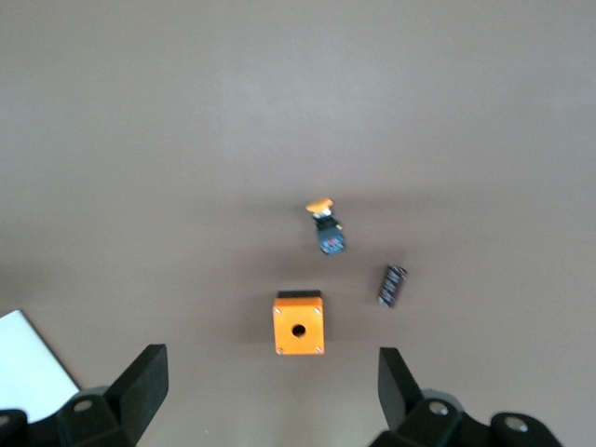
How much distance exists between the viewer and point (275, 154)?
538 millimetres

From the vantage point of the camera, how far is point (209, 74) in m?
0.516

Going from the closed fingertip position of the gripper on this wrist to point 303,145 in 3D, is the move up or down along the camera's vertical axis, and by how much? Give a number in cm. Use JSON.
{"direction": "up", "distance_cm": 17.7}

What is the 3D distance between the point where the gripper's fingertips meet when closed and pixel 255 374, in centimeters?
50.8

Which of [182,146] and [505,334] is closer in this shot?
[182,146]

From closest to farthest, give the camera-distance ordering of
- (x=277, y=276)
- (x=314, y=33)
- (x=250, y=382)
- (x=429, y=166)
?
1. (x=314, y=33)
2. (x=429, y=166)
3. (x=277, y=276)
4. (x=250, y=382)

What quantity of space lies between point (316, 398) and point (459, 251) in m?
0.350

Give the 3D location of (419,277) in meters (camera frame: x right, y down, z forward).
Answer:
(0.189, 0.083, 0.571)

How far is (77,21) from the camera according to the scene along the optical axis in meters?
0.508

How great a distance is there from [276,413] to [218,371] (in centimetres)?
13.1

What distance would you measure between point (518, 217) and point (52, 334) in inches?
31.37

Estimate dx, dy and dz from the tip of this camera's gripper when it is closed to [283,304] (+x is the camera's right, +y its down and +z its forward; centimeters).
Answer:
(-1.4, 5.8, 37.5)

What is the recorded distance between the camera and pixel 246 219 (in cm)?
56.3

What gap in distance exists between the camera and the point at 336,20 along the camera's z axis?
49.2cm

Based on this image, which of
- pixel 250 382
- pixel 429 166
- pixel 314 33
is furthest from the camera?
pixel 250 382

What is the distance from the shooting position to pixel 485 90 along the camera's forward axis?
50.4 cm

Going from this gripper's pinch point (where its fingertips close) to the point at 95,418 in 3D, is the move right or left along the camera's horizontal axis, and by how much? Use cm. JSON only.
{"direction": "left", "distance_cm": 4.7}

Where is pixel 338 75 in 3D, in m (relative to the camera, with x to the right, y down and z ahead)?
(0.054, -0.211, 0.508)

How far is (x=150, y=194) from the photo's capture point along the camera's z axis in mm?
560

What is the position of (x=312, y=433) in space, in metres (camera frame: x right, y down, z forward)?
(0.022, 0.378, 0.648)

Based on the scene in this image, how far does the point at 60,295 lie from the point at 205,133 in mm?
378

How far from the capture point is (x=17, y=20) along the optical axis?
1.678ft

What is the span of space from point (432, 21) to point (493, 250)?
1.130ft

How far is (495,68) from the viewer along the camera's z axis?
49.7 cm

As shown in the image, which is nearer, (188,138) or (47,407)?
(188,138)

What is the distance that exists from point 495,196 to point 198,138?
0.453 m

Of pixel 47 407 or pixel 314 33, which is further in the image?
pixel 47 407
